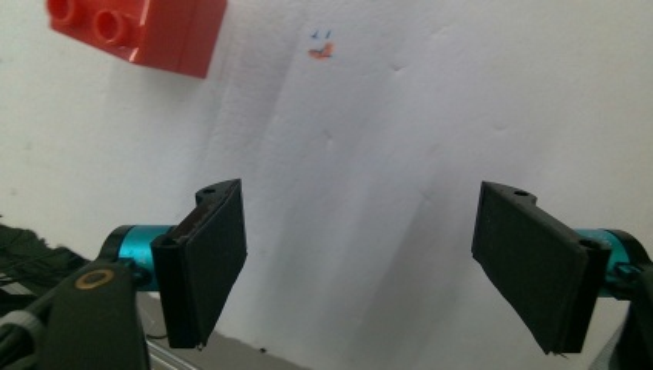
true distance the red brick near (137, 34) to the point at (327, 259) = 10.1 cm
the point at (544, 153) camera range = 11.6 cm
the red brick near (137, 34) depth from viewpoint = 9.5 cm
